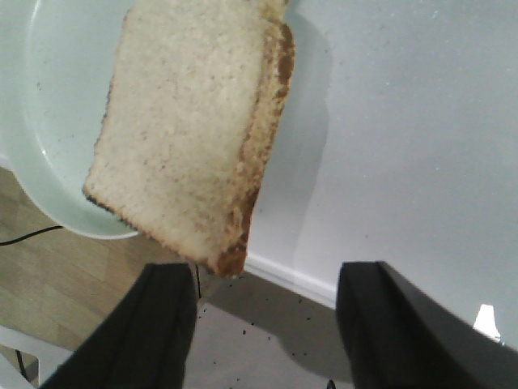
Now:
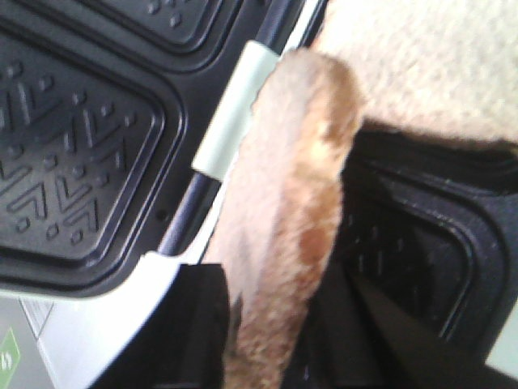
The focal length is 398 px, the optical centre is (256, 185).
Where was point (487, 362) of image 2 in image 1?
out of view
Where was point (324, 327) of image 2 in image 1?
on the gripper
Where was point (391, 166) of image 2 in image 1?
out of view
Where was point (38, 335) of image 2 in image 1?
out of view
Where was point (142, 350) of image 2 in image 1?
on the gripper
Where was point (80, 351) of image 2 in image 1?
out of view
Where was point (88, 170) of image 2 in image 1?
out of view
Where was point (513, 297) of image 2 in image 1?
out of view
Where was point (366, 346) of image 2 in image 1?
on the gripper
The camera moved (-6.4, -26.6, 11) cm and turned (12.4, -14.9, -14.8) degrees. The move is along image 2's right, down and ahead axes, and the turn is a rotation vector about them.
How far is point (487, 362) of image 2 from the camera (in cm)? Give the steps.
Match in image 1: out of view, so can't triangulate
Depth by eye ≈ 12.3 cm
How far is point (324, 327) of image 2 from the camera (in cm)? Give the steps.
Match in image 1: it moves with the camera, so can't triangulate
Depth by eye ≈ 9.3 cm
